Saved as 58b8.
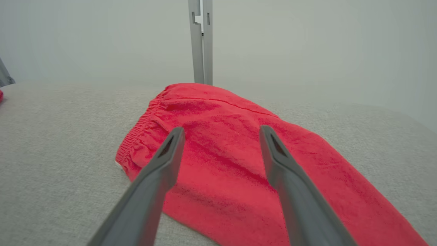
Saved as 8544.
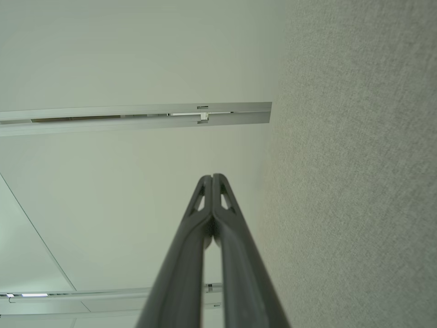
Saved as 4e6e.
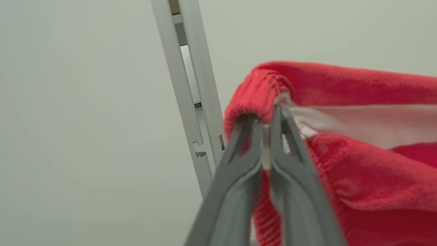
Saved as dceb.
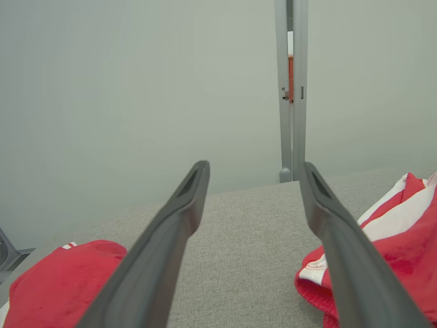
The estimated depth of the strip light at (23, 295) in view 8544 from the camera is 47.0 inches.
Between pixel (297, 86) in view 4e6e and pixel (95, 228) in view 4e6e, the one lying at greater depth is pixel (95, 228) in view 4e6e.
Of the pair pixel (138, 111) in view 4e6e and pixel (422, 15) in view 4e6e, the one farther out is pixel (422, 15) in view 4e6e.
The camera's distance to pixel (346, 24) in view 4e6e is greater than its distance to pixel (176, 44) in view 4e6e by 4.1 inches.
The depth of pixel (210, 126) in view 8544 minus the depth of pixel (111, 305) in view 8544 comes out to -20.8 inches.
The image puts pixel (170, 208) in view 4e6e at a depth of 27.4 inches.
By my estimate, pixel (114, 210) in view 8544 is 36.3 inches from the camera.
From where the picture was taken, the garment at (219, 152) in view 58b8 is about 8.4 inches away.
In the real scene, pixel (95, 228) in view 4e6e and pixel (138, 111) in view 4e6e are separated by 9.4 inches, point to point.
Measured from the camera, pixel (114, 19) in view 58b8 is 26.3 inches away.
